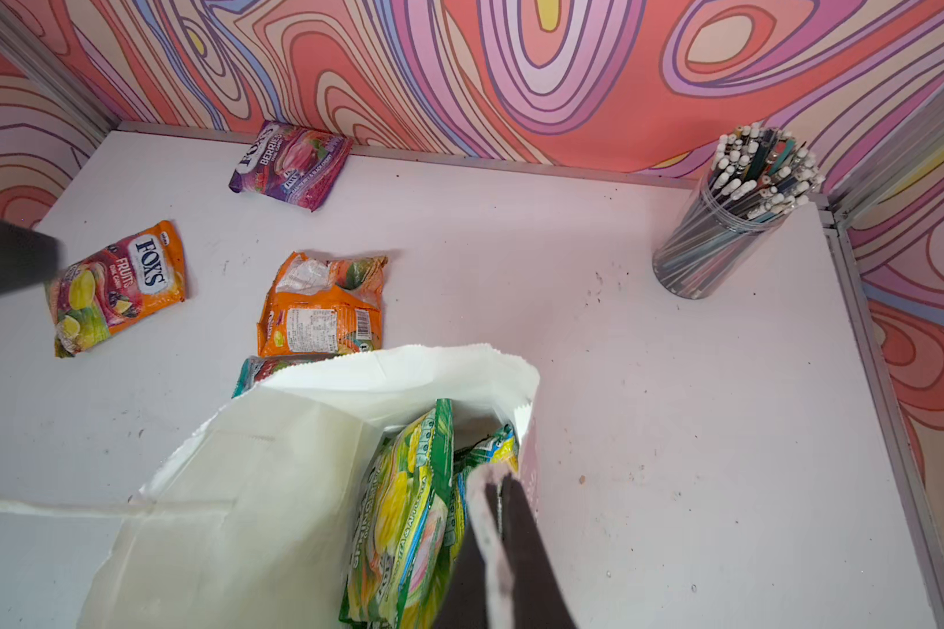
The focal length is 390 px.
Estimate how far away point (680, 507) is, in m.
0.387
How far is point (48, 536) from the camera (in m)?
0.390
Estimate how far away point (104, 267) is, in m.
0.493
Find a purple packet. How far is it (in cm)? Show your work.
Location: (289, 165)
Edges: (245, 153), (337, 176)
Size in pixels = sqrt((337 - 245)**2 + (176 - 153)**2) = 95 px
Actual size ~ 14.1 cm
Depth = focal length * actual size / size in pixels = 390 * 14.1 / 95 = 57.9 cm
